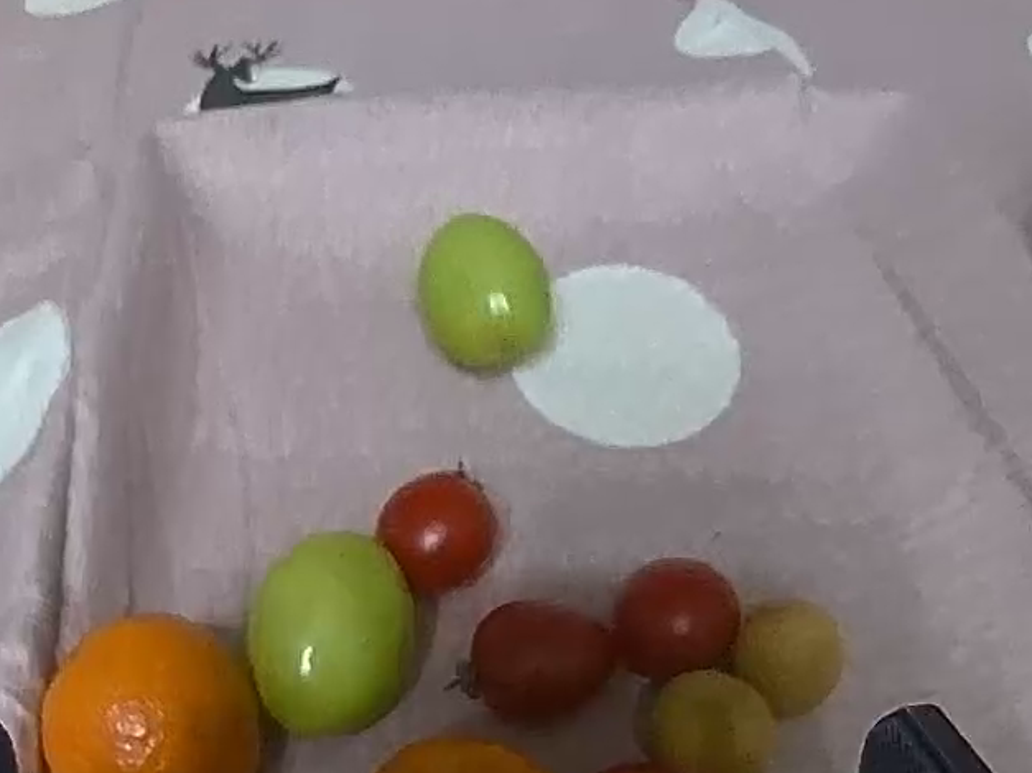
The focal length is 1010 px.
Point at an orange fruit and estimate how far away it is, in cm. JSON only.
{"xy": [153, 708], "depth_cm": 18.3}
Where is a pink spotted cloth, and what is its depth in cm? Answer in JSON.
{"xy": [89, 4], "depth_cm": 45.9}
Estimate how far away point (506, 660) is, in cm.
20.9
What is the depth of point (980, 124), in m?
0.371
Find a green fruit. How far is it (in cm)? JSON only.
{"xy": [328, 612], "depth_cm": 20.5}
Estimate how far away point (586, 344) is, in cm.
29.6
